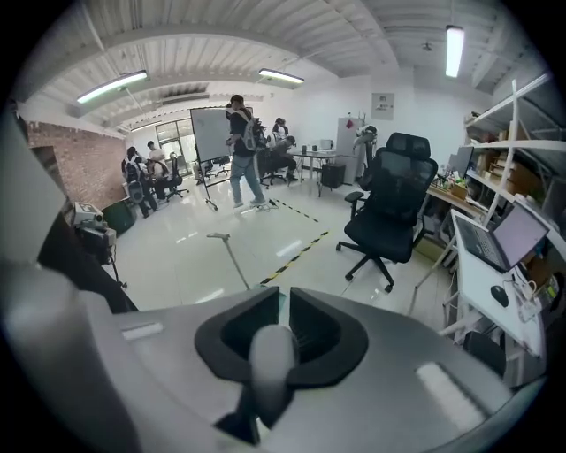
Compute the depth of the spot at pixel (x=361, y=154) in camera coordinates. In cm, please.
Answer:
Roughly 272.3 cm from the viewpoint.
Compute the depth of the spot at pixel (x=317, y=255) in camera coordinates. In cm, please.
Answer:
Roughly 135.0 cm from the viewpoint.
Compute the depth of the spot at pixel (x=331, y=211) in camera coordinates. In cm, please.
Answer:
Roughly 208.8 cm from the viewpoint.
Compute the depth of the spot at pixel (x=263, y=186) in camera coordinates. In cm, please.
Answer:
Roughly 322.5 cm from the viewpoint.
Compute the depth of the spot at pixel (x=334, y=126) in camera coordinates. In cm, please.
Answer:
Roughly 310.4 cm from the viewpoint.
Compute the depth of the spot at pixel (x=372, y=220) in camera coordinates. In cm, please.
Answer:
Roughly 102.4 cm from the viewpoint.
